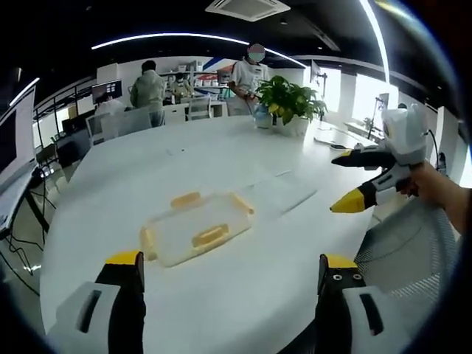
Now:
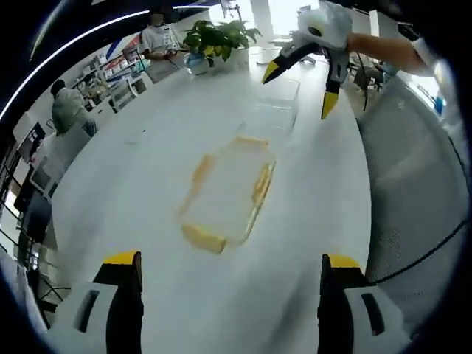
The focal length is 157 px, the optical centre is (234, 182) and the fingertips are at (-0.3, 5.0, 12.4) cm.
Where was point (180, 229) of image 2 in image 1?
[139, 230]
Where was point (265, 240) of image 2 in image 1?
[182, 277]
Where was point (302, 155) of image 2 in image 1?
[273, 236]
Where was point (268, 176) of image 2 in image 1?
[223, 235]
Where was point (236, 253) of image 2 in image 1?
[159, 271]
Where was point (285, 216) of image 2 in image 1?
[211, 272]
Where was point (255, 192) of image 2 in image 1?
[198, 238]
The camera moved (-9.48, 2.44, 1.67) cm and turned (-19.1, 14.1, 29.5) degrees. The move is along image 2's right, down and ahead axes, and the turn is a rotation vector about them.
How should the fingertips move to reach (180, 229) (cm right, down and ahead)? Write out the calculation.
Same point in image 1: (139, 230)
Lens distortion: too large to triangulate
Depth by eye ≈ 21.0 cm
Right of the camera ≈ -7.8 cm
Down from the camera ≈ 6.9 cm
Offset = (right, down, depth) − fingertips = (-7.8, 6.9, 21.0) − (-0.3, 5.0, 12.4) = (-7.5, 1.9, 8.6) cm
Between the fingers? no
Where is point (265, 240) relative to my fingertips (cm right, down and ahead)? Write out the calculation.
Same point in image 1: (182, 277)
Lens distortion: noticeable, but triangulation still works here
Without the rotation = (182, 277) rotated by (19.1, -14.1, -29.5) degrees = (187, 242)
Shift in x = 187 − 265 = -78 px
Pixels from centre = 187 − 234 = -47 px
Depth = (focal length × move right − pixels from centre × move ahead) / shift = (157 × (-9.48) − (-47) × 1.67) / (-78) = (-1488.36 − (-78.49)) / (-78) = -1409.87 / (-78) = 18.1 cm
Right of the camera ≈ 3.9 cm
Down from the camera ≈ 7.2 cm
Offset = (right, down, depth) − fingertips = (3.9, 7.2, 18.1) − (-0.3, 5.0, 12.4) = (4.2, 2.2, 5.7) cm
Between the fingers? no
